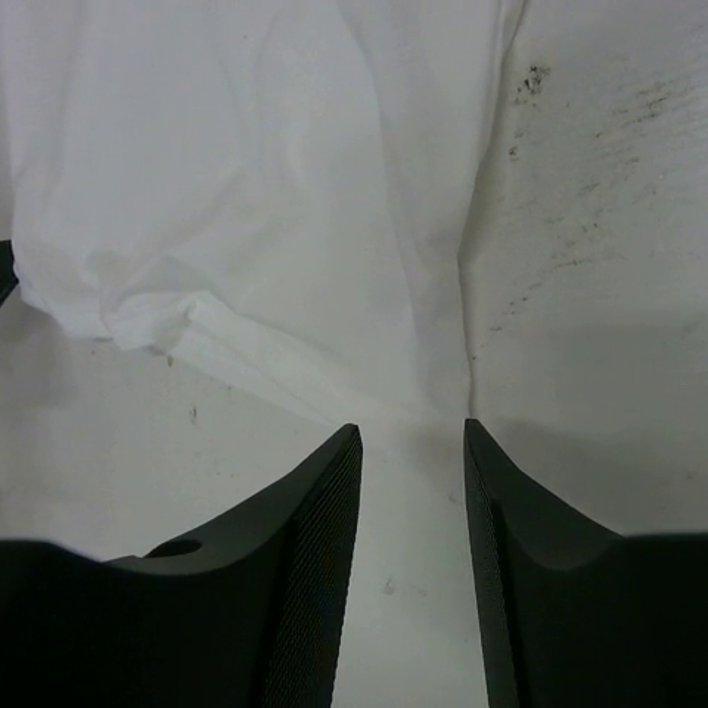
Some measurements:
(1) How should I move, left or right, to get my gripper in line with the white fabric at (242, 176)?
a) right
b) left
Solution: b
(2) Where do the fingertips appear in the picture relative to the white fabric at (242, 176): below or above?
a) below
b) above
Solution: a
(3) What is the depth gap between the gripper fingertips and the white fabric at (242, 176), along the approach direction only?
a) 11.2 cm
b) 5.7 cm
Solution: a
